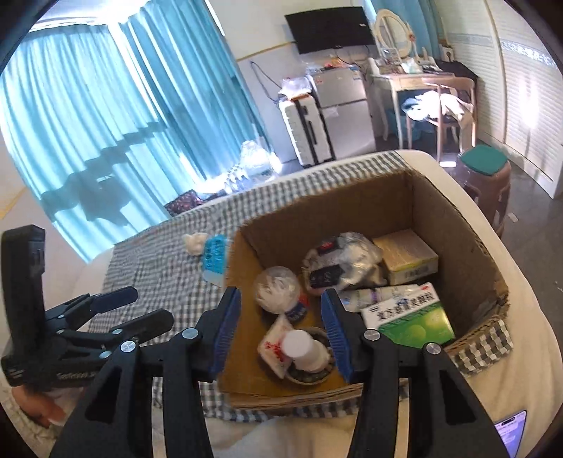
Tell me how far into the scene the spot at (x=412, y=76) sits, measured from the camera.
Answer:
Its depth is about 1.14 metres.
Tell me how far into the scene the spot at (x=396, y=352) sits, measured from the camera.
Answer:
Its depth is about 0.06 metres.
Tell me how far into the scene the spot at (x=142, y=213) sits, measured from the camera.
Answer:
Its depth is about 1.37 metres.
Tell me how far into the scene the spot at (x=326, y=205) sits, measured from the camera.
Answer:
Its depth is about 0.29 metres.
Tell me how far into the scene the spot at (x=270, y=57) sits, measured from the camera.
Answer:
Its depth is about 1.45 metres.
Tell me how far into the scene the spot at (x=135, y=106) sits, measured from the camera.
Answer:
Its depth is about 1.40 metres.
